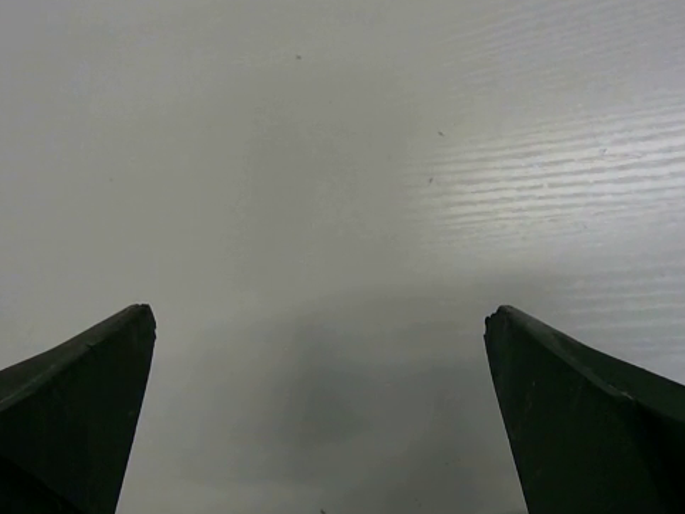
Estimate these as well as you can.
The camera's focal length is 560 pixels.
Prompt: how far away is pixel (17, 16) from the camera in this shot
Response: 30.2 cm

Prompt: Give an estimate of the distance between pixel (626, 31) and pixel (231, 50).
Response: 17.2 cm

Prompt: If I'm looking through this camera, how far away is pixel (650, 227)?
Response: 21.5 cm

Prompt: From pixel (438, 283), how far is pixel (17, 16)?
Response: 27.5 cm

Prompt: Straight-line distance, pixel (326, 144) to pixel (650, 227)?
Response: 13.6 cm

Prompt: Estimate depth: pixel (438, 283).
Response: 23.8 cm

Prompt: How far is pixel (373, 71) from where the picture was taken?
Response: 24.5 cm

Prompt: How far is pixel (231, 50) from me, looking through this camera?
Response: 26.4 cm

